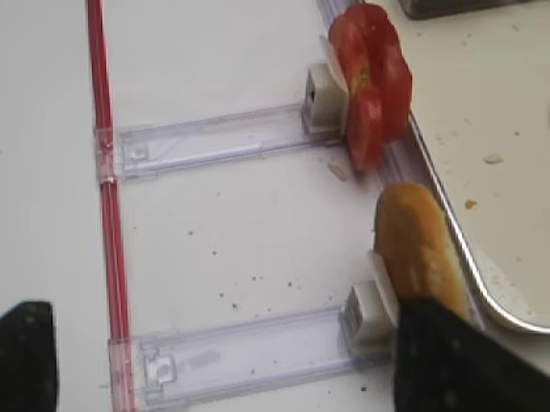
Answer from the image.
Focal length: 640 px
The surface at 443,143 and the surface at 382,201 sit about 11.8 cm from each other.
distance from the surface at 361,392 to the surface at 143,165 is roughly 18.3 cm
Along the camera's viewing axis, the surface at 423,88 is 42.4 cm out.
